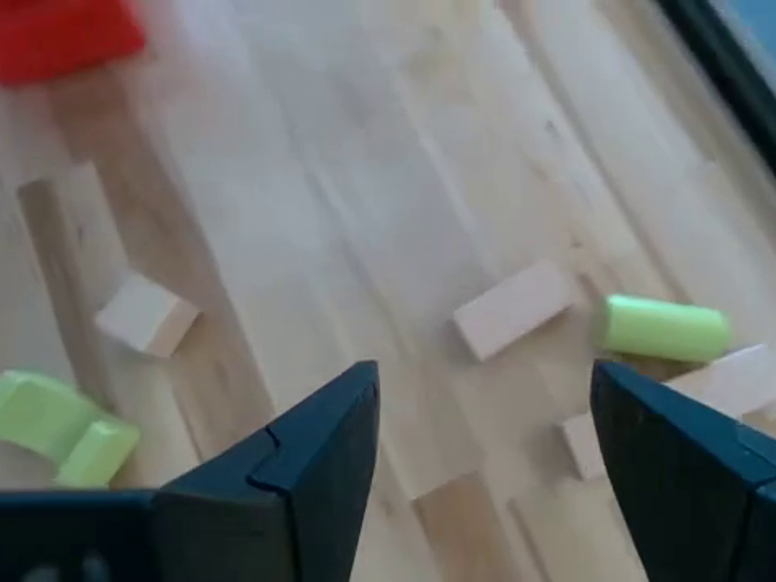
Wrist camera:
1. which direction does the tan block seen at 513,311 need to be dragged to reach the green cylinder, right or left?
right
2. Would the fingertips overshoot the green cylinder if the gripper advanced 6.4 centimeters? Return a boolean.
False
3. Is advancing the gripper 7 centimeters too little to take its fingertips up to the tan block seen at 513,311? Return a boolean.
True
